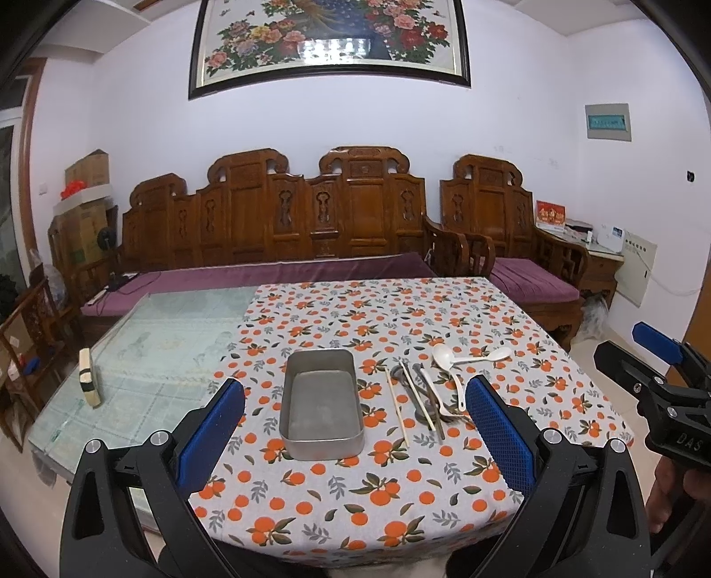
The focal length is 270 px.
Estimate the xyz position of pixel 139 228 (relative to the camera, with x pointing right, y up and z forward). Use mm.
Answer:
(-1516, 523, 1431)

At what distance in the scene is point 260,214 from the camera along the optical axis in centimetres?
148.4

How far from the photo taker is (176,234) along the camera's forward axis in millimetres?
1469

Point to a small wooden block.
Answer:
(89,378)

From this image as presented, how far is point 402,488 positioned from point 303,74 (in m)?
1.882

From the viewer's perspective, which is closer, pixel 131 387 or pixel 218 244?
pixel 131 387

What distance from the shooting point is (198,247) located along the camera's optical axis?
1497mm

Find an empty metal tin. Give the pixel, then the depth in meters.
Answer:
[321,403], 0.463 meters

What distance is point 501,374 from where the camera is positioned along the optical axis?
0.508m

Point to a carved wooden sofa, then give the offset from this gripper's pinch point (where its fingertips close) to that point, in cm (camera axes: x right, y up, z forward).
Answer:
(276,231), offset (-45.9, 44.6, 138.0)

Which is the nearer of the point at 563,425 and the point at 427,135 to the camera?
the point at 563,425

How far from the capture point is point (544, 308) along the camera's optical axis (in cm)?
109.2

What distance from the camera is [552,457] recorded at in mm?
54

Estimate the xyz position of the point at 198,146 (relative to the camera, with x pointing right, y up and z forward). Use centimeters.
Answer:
(-100.3, 99.8, 133.5)

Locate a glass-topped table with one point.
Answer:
(169, 338)

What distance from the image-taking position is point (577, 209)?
1.514 m

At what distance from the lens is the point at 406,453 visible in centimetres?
36.5

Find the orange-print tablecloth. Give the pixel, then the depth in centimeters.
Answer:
(356, 489), 31.2 centimeters

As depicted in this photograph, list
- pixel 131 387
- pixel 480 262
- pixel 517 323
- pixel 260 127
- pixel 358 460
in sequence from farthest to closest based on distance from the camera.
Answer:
pixel 260 127, pixel 480 262, pixel 517 323, pixel 131 387, pixel 358 460

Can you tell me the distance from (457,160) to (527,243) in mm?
726

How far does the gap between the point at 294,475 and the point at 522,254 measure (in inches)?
72.29

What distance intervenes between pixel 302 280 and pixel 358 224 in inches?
19.72
